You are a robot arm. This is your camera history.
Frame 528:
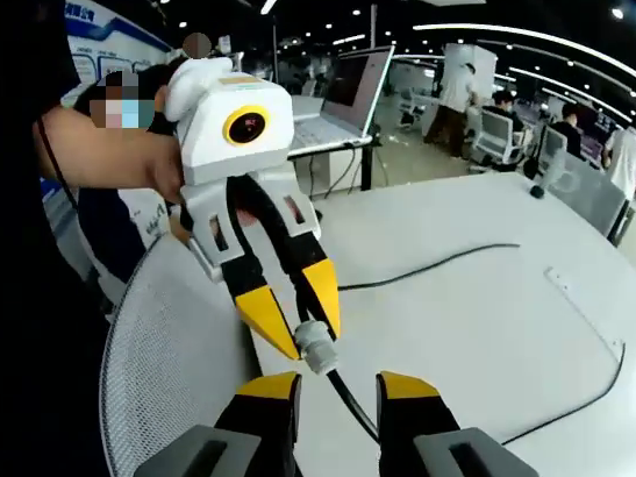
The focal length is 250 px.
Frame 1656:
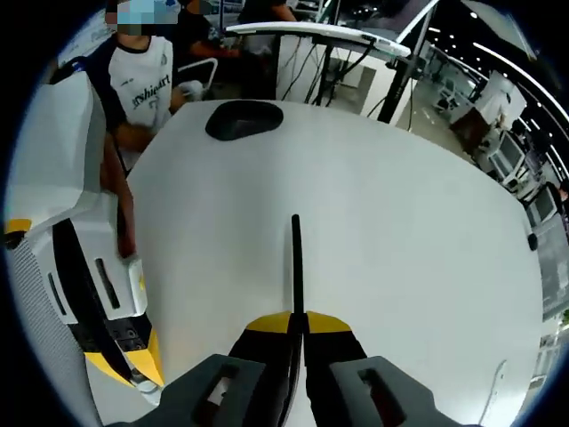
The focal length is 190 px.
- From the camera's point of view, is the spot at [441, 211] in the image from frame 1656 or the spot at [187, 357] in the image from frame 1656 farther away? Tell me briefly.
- Farther: the spot at [441, 211] in the image from frame 1656
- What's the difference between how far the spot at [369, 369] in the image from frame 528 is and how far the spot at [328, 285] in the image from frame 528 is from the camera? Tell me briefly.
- by 12 cm
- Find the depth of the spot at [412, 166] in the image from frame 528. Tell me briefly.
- Maybe 260 cm.
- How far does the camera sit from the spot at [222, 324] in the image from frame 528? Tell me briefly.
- About 32 cm.
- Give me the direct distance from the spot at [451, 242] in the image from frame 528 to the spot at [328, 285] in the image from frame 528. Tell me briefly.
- About 41 cm apart.
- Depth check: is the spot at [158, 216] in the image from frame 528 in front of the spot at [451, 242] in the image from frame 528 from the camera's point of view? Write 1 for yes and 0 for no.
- 0
